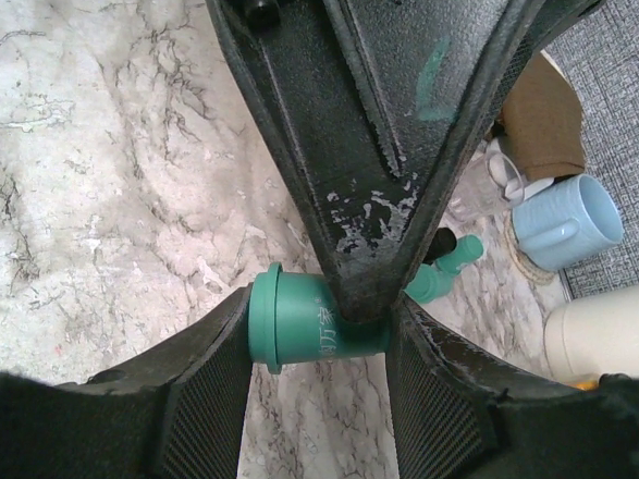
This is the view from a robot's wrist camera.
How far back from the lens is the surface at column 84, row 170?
28.2 centimetres
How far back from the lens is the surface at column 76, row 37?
31.4 centimetres
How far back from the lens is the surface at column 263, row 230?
34.0 centimetres
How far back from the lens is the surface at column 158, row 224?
29.5 centimetres
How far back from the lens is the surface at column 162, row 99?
33.4 centimetres
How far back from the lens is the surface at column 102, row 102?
30.6 centimetres
